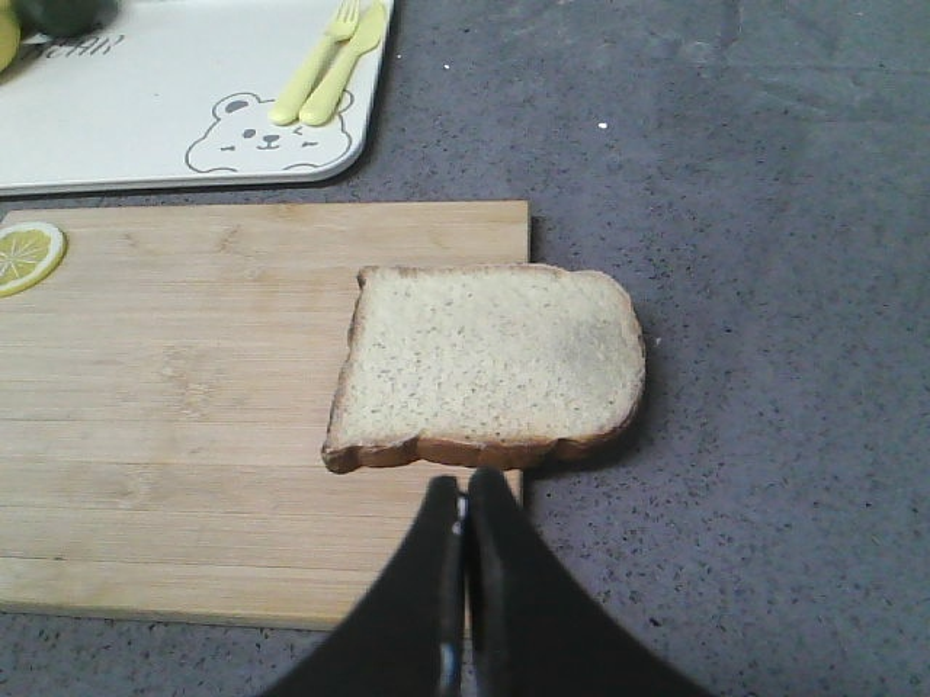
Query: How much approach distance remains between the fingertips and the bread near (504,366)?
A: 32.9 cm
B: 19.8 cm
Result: B
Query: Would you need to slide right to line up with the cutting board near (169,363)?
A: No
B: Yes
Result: A
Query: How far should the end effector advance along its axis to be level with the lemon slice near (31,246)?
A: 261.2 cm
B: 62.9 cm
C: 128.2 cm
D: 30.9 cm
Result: D
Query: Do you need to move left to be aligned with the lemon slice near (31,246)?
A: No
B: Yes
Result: B
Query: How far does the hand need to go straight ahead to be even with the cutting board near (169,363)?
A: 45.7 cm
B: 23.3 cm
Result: B
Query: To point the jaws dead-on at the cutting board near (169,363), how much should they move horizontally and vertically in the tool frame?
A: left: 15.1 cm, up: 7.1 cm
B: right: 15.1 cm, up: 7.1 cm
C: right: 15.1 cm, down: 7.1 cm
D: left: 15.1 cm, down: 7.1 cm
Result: D
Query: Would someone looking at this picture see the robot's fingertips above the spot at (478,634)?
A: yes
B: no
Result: A
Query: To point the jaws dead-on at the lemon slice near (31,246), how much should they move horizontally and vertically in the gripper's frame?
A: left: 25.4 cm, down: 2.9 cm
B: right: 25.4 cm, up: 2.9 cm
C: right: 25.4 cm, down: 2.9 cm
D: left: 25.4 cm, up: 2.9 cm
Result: A
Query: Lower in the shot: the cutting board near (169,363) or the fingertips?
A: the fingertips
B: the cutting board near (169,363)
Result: A
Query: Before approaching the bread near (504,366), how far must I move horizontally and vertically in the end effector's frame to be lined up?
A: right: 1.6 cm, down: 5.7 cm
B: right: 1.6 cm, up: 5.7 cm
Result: A
